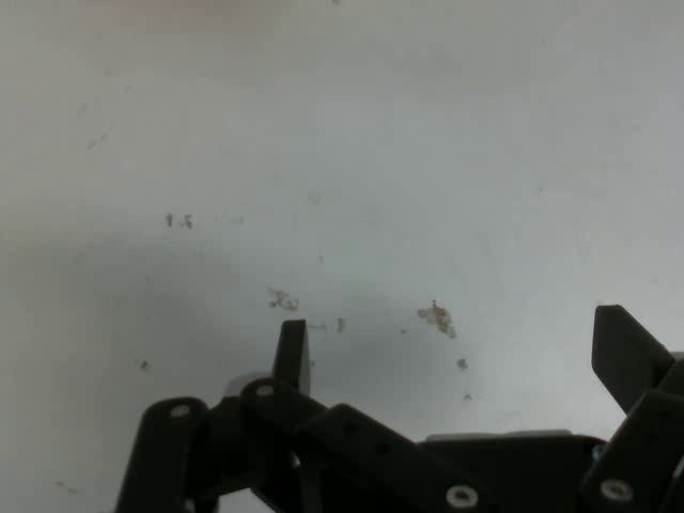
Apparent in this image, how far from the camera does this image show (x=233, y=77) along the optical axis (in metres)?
0.33

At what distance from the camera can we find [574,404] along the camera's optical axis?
0.986 ft

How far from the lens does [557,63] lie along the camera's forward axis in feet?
1.06

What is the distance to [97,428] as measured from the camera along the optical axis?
0.31m

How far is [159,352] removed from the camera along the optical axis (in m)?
0.31

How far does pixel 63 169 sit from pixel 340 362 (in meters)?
0.17

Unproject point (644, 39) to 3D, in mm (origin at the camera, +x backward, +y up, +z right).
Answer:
(-325, 108, 150)

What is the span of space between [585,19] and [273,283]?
204 mm

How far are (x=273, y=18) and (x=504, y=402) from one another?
0.22 m

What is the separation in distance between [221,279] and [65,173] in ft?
0.31

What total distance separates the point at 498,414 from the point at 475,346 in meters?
0.03

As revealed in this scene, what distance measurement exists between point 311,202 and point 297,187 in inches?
0.41

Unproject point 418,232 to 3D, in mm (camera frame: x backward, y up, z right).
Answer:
(-314, 11, 37)

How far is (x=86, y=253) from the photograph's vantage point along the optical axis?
31.9 cm

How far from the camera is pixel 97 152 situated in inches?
12.82

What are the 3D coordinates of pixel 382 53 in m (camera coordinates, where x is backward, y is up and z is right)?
(-0.328, 0.102, 0.020)

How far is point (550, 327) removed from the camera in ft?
1.00

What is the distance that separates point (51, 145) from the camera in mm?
327
